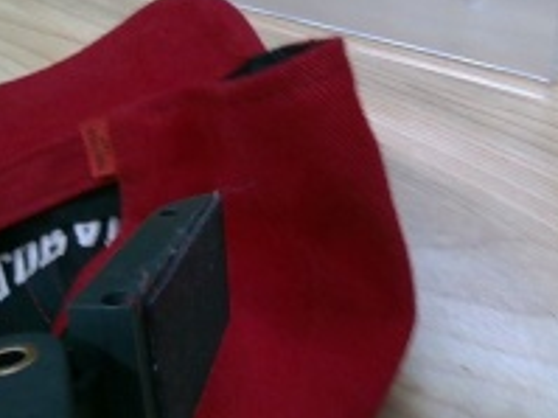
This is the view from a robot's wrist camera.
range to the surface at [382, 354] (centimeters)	15.5
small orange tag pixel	[99, 144]
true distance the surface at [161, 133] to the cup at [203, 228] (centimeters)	Not in frame
